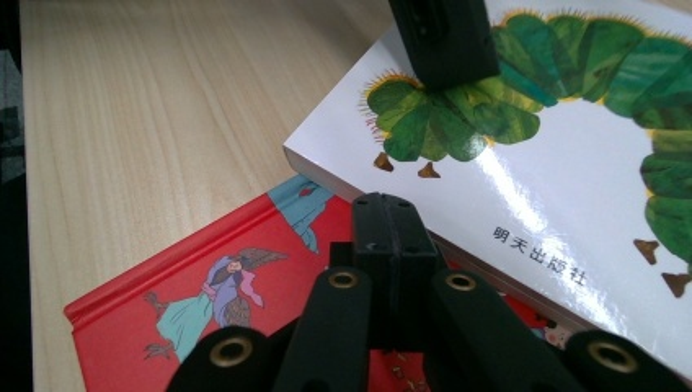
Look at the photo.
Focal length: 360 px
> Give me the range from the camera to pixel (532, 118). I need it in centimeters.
Approximately 11.9 centimeters.
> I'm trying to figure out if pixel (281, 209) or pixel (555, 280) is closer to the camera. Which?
Pixel (555, 280).
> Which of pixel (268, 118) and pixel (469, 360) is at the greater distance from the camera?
Pixel (268, 118).
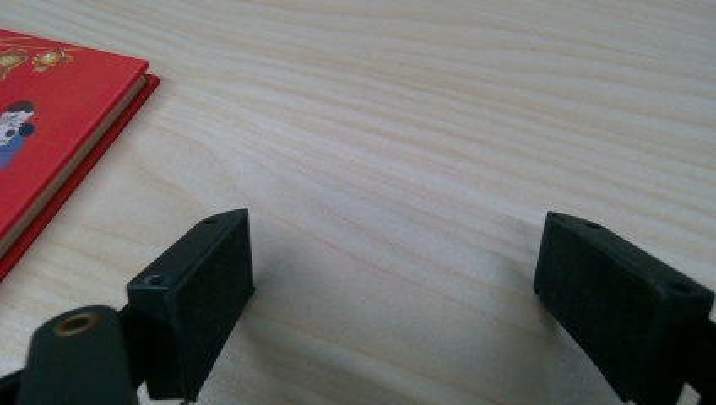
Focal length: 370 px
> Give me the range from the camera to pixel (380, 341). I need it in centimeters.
Approximately 9.4 centimeters.
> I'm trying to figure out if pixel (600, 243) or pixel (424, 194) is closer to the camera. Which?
Pixel (600, 243).
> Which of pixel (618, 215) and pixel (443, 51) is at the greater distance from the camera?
Pixel (443, 51).
